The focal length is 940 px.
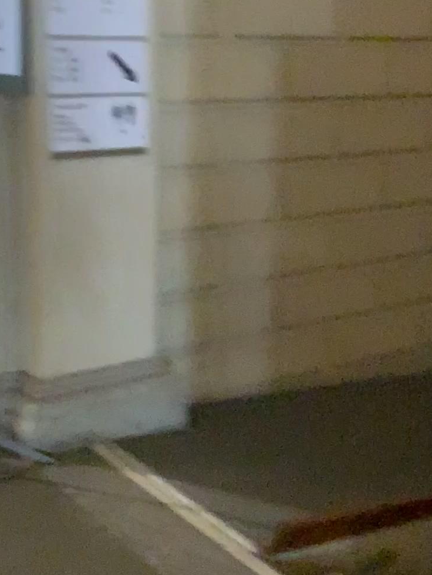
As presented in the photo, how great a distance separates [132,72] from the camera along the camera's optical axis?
3.69 meters

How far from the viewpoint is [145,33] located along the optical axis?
375cm

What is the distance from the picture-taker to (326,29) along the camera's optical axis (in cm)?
444

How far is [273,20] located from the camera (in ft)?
13.9

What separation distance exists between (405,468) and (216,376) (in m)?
1.02

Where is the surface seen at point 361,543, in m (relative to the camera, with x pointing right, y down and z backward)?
(0.51, 0.90, -3.41)

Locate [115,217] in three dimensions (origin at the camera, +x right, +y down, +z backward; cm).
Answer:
(-41, -28, -381)

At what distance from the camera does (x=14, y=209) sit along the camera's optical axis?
3595 millimetres

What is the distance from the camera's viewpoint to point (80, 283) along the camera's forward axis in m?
3.77

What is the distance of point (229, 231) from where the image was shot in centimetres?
434

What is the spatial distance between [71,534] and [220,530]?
489mm

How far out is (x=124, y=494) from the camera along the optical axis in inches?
133

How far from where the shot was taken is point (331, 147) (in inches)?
182

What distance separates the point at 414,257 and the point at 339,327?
561 millimetres

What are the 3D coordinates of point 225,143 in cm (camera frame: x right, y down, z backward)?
(4, -65, -423)
